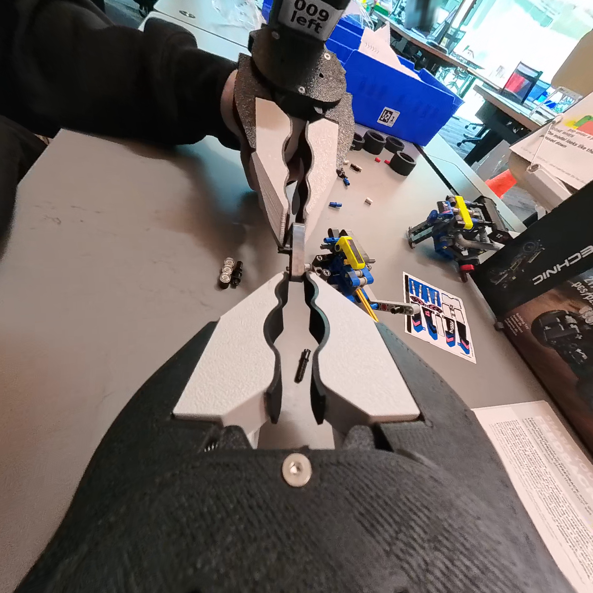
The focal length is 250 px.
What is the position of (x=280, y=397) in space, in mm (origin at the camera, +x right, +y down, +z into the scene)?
(-9, 55, 135)

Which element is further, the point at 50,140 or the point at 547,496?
the point at 50,140

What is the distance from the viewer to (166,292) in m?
0.177

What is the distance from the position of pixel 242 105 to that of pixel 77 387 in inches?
7.76

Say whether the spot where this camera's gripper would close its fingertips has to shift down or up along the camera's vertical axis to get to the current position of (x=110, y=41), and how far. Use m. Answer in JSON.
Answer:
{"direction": "up", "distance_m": 0.213}

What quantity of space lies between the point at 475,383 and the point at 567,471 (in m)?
0.085

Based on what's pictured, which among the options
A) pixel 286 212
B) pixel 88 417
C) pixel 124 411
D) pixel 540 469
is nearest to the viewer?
pixel 124 411

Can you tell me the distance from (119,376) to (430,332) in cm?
25.3

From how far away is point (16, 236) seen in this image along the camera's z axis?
16.4cm

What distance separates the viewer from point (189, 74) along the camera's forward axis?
23.1cm

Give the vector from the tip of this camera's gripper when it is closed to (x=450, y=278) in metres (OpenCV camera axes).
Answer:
(0.192, -0.008, 0.158)

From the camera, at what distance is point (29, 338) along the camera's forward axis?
135 mm

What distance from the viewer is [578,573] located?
0.497 feet

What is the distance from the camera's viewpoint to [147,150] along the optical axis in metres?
0.259

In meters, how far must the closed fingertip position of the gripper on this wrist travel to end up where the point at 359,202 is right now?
0.243

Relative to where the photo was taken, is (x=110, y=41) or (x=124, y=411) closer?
(x=124, y=411)

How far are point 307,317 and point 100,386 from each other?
139 mm

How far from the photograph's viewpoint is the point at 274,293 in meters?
0.111

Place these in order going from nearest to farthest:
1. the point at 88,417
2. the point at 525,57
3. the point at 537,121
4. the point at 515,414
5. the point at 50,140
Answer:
the point at 88,417 < the point at 515,414 < the point at 50,140 < the point at 537,121 < the point at 525,57

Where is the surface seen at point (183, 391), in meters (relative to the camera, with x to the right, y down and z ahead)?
(-0.031, 0.026, 0.069)

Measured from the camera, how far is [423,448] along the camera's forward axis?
0.057m

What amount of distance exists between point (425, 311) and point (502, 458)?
0.129 m

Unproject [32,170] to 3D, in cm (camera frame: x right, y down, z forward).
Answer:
(-20.9, -9.9, 19.7)

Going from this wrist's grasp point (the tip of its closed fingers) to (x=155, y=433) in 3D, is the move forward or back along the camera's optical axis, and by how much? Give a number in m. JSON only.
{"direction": "back", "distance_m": 0.093}

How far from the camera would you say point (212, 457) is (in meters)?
0.051

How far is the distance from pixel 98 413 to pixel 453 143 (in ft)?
16.764

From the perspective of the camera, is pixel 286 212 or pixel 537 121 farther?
pixel 537 121
